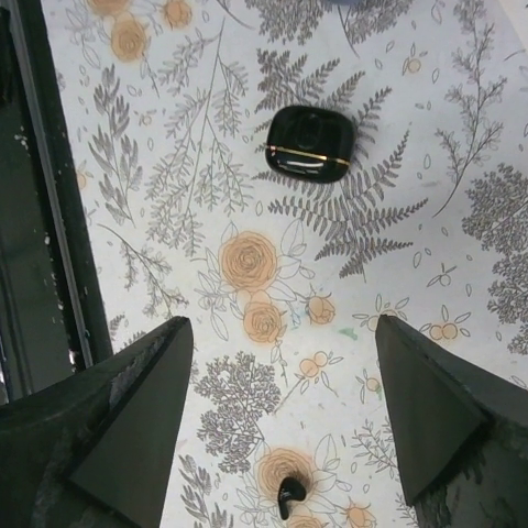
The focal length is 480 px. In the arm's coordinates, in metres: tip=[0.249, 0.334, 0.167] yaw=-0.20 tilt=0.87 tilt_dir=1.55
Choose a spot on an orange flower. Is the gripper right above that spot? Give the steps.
Orange flower: pixel (128, 43)
Going straight down, the gripper lands at: (339, 292)
Offset right in the picture ≈ -0.143 m
Offset up in the picture ≈ 0.172 m
Picture right, in the arm's axes = (cos(yaw), sin(yaw)) = (cos(-0.20), sin(-0.20)) = (0.980, -0.199)
Picture up, in the arm's axes = (-sin(yaw), cos(yaw)) = (0.199, 0.980)
Move = offset right × picture right + offset up × picture up = -0.143 × (0.980, -0.199) + 0.172 × (0.199, 0.980) = (-0.106, 0.197) m
Goal = tip + move = (0.249, 0.334) + (-0.106, 0.197) = (0.143, 0.531) m
Length of the move = √((-0.106)² + 0.197²) = 0.224 m
Lined up (within 0.02 m)? 0.224 ≥ 0.02, so no
